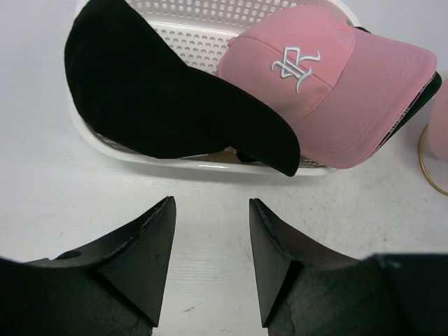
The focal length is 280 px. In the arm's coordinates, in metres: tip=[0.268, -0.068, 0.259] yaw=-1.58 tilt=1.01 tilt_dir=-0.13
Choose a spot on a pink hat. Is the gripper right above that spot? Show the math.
Pink hat: at (343, 83)
Where the gripper would land: (190, 201)
Error right in the image ~ 0.150 m
Error up in the image ~ 0.124 m
Image right, in the arm's axes = (cos(yaw), sin(yaw)) = (cos(-1.58), sin(-1.58)) = (-0.009, -1.000)
Image up, in the arm's axes = (-sin(yaw), cos(yaw)) = (1.000, -0.009)
Move = error right * image right + error up * image up = 0.150 * (-0.009, -1.000) + 0.124 * (1.000, -0.009) = (0.123, -0.151) m
Goal = tip + move = (0.268, -0.068) + (0.123, -0.151) = (0.391, -0.219) m
Distance to move = sqrt(0.123**2 + (-0.151)**2) = 0.195 m
Lined up (within 0.02 m)? 0.195 >= 0.02, so no
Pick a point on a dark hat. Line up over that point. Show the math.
Dark hat: at (159, 106)
Where the gripper would land: (190, 201)
Error right in the image ~ -0.036 m
Error up in the image ~ 0.080 m
Image right, in the arm's axes = (cos(yaw), sin(yaw)) = (cos(-1.58), sin(-1.58)) = (-0.009, -1.000)
Image up, in the arm's axes = (-sin(yaw), cos(yaw)) = (1.000, -0.009)
Move = error right * image right + error up * image up = -0.036 * (-0.009, -1.000) + 0.080 * (1.000, -0.009) = (0.080, 0.035) m
Goal = tip + move = (0.268, -0.068) + (0.080, 0.035) = (0.348, -0.033) m
Distance to move = sqrt(0.080**2 + 0.035**2) = 0.087 m
Lined up already (within 0.02 m)? 0.087 >= 0.02, so no
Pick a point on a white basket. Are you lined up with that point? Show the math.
White basket: at (198, 28)
Where the gripper would land: (190, 201)
Error right in the image ~ 0.006 m
Error up in the image ~ 0.255 m
Image right, in the arm's axes = (cos(yaw), sin(yaw)) = (cos(-1.58), sin(-1.58)) = (-0.009, -1.000)
Image up, in the arm's axes = (-sin(yaw), cos(yaw)) = (1.000, -0.009)
Move = error right * image right + error up * image up = 0.006 * (-0.009, -1.000) + 0.255 * (1.000, -0.009) = (0.255, -0.008) m
Goal = tip + move = (0.268, -0.068) + (0.255, -0.008) = (0.523, -0.076) m
Distance to move = sqrt(0.255**2 + (-0.008)**2) = 0.255 m
Lined up (within 0.02 m)? 0.255 >= 0.02, so no
